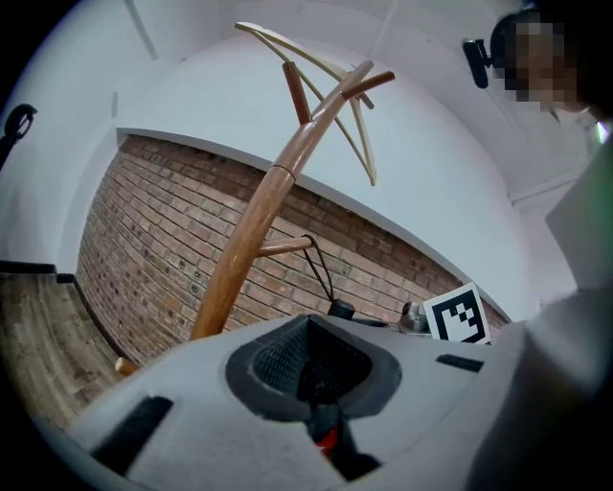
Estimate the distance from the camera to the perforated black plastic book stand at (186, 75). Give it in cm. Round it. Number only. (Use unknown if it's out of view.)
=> unknown
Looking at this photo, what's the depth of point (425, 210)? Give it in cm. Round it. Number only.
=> 50
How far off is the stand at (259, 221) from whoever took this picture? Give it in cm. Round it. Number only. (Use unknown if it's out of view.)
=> 13
